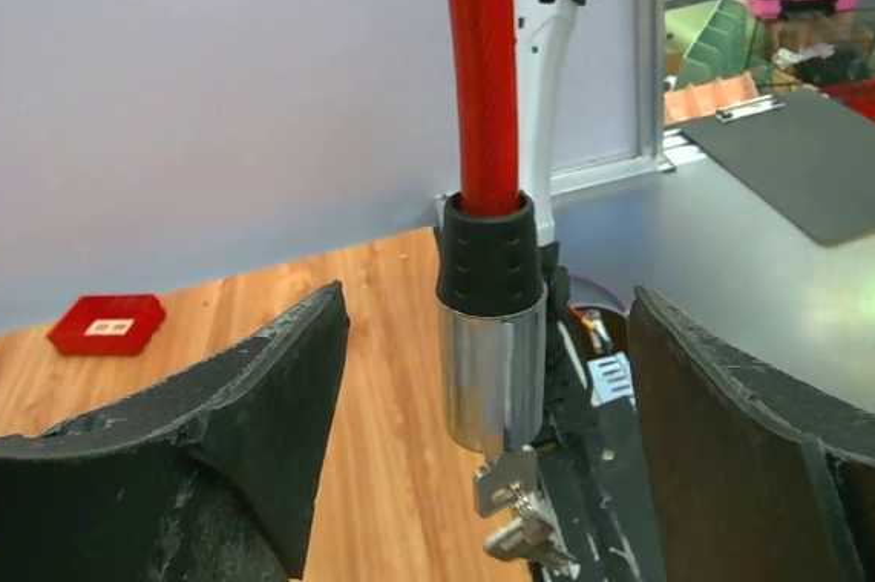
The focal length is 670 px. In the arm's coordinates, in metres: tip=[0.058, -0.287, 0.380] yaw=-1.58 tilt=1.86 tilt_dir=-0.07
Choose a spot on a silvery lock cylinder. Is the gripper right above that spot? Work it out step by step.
Silvery lock cylinder: at (489, 261)
Going straight down, the gripper lands at: (488, 298)
Offset right in the picture ≈ 0.003 m
Offset up in the picture ≈ -0.007 m (as if seen from straight overhead; perspective puts the point's pixel above the landing spot)
Picture right, in the arm's axes = (cos(yaw), sin(yaw)) = (cos(-1.58), sin(-1.58)) = (-0.009, -1.000)
Picture up, in the arm's axes = (-sin(yaw), cos(yaw)) = (1.000, -0.009)
Move = offset right · picture right + offset up · picture up = 0.003 · (-0.009, -1.000) + (-0.007) · (1.000, -0.009) = (-0.007, -0.003) m
New position = tip + move = (0.058, -0.287) + (-0.007, -0.003) = (0.051, -0.290) m
Length of the move = √((-0.007)² + (-0.003)²) = 0.008 m
Lined up (within 0.02 m)? 0.008 < 0.02, so yes
